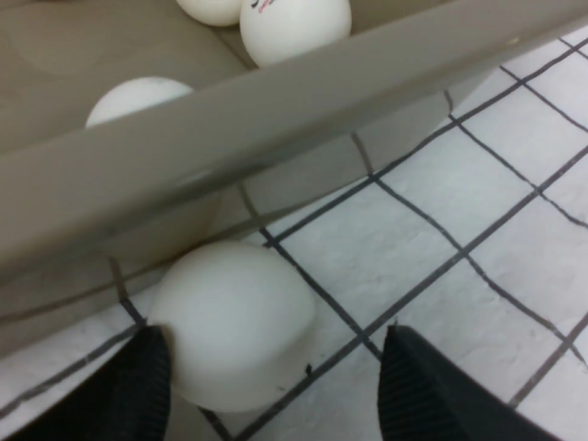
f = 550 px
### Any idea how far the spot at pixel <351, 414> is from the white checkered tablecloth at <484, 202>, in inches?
around 3.8in

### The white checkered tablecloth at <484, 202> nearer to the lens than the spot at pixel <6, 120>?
nope

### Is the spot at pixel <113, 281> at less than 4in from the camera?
nope

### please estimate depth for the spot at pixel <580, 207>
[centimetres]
around 21.4cm

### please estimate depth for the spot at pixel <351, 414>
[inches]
around 5.8in

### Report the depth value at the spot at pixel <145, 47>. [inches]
around 8.3in

